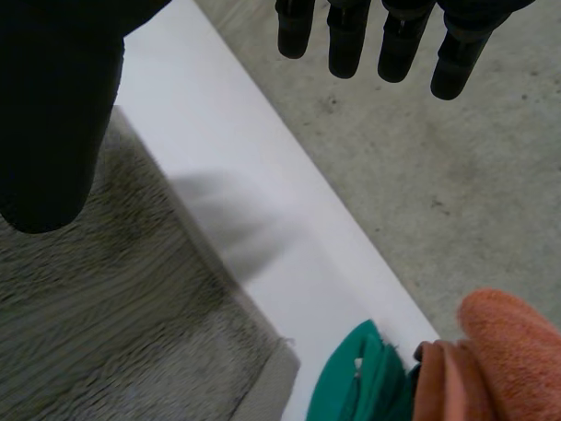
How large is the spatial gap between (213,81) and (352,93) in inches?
7.56

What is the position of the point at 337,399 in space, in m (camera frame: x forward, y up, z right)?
(0.229, -0.119, 0.036)

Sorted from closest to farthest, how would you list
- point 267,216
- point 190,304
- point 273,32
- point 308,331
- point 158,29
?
point 190,304, point 308,331, point 267,216, point 158,29, point 273,32

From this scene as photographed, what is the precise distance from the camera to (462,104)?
1.506 ft

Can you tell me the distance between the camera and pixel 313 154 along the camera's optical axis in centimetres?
54.5

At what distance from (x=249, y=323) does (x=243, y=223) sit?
9.6 centimetres

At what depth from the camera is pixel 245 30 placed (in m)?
0.54

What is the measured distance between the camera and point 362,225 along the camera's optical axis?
1.773ft

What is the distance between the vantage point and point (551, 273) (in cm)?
46.2

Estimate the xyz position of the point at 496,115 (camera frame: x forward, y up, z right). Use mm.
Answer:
(448, 118, 269)

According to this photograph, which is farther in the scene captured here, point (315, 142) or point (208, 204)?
point (315, 142)

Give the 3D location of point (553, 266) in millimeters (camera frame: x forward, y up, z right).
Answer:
(459, -71, 346)

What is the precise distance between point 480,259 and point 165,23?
1.694ft

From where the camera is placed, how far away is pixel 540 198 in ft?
1.47

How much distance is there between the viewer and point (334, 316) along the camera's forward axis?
1.077 feet

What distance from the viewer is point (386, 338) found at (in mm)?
377

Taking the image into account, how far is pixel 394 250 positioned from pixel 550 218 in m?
0.19

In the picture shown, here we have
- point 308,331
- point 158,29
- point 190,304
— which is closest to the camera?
point 190,304

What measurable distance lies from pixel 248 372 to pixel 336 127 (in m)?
0.39

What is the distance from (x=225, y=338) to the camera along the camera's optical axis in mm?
221

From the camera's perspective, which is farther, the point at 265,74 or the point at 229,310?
the point at 265,74

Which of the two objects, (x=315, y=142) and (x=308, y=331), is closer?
(x=308, y=331)

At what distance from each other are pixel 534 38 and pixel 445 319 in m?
0.38
